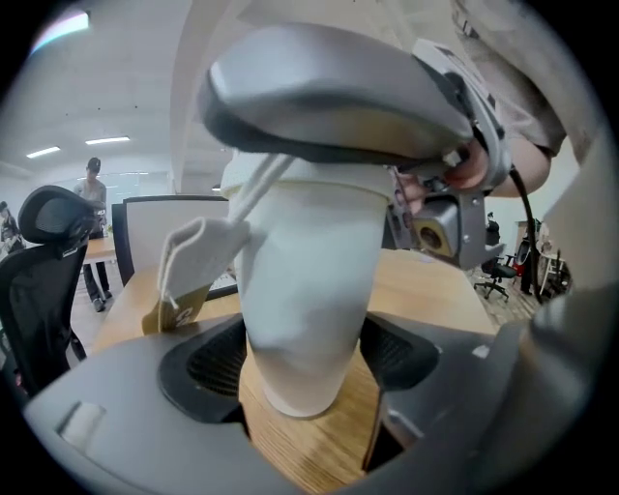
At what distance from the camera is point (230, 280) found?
33.2 cm

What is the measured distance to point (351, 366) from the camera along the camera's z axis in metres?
0.138

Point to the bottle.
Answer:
(309, 291)

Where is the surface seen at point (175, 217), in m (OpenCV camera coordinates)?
(-0.483, -0.107, 0.429)

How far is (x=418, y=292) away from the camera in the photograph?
0.309 meters

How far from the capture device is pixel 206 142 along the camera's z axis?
12.065 feet

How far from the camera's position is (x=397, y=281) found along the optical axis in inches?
14.87

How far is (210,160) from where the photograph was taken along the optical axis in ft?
15.658

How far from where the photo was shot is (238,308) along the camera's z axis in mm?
246

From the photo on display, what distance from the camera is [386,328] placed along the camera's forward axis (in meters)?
0.050

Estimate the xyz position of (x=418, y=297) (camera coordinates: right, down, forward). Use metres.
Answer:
(0.268, 0.123, 0.286)
